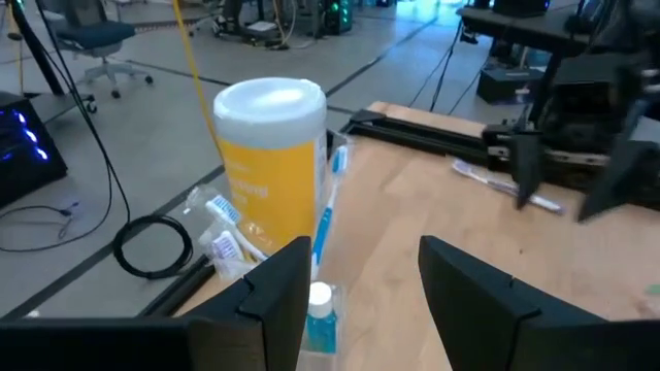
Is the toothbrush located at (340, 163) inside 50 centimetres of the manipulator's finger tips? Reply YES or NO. YES.
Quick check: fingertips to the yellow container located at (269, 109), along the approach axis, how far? 20.1 centimetres.
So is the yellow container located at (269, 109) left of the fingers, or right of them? Left.
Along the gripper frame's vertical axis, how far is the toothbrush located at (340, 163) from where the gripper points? 3.6 centimetres down.
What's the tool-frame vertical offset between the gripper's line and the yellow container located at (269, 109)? 2.1 centimetres up.
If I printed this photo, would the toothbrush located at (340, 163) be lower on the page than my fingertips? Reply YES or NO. NO.
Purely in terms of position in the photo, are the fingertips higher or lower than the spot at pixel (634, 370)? Higher.
